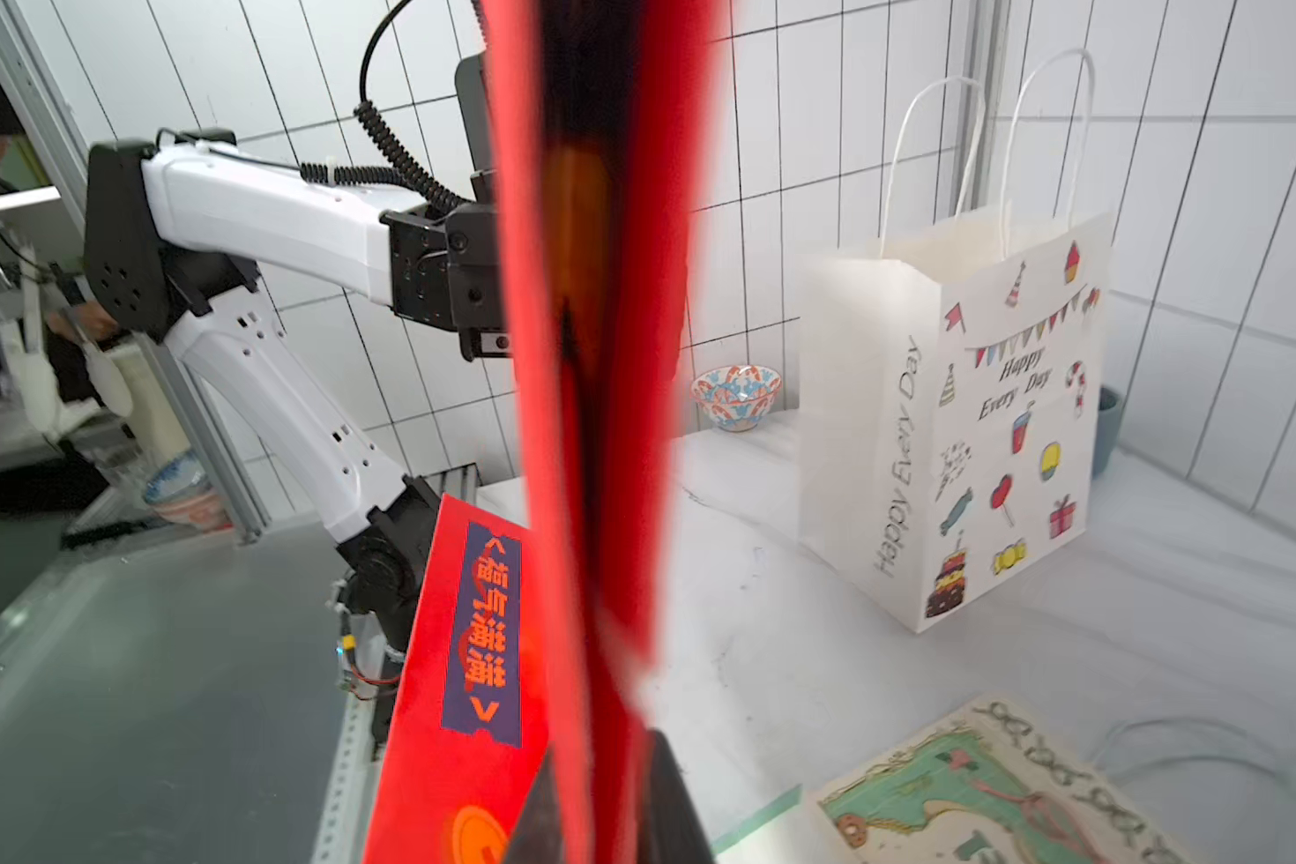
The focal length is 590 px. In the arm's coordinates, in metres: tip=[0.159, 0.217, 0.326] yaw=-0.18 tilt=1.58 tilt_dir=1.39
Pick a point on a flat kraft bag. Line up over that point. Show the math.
Flat kraft bag: at (1043, 845)
Spot straight below the gripper: (606, 767)
Offset right in the picture ≈ 0.217 m
Offset up in the picture ≈ 0.146 m, ignoring height (the point only appears below the landing spot because of the viewpoint)
Picture right, in the arm's axes = (cos(yaw), sin(yaw)) = (cos(-0.18), sin(-0.18)) = (0.984, -0.179)
Picture up, in the arm's axes = (-sin(yaw), cos(yaw)) = (0.179, 0.984)
Move = offset right · picture right + offset up · picture up = 0.217 · (0.984, -0.179) + 0.146 · (0.179, 0.984) = (0.240, 0.105) m
Target = tip + move = (0.159, 0.217) + (0.240, 0.105) = (0.399, 0.322) m
Distance to move = √(0.240² + 0.105²) = 0.262 m
Lined up already (within 0.02 m)? 0.262 ≥ 0.02, so no
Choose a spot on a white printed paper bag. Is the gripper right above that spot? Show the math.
White printed paper bag: at (969, 434)
Spot straight below the gripper: (606, 767)
Offset right in the picture ≈ 0.246 m
Offset up in the picture ≈ 0.322 m
Picture right, in the arm's axes = (cos(yaw), sin(yaw)) = (cos(-0.18), sin(-0.18)) = (0.984, -0.179)
Picture up, in the arm's axes = (-sin(yaw), cos(yaw)) = (0.179, 0.984)
Move = offset right · picture right + offset up · picture up = 0.246 · (0.984, -0.179) + 0.322 · (0.179, 0.984) = (0.300, 0.273) m
Target = tip + move = (0.159, 0.217) + (0.300, 0.273) = (0.459, 0.490) m
Distance to move = √(0.300² + 0.273²) = 0.406 m
Lined up (within 0.02 m)? 0.406 ≥ 0.02, so no
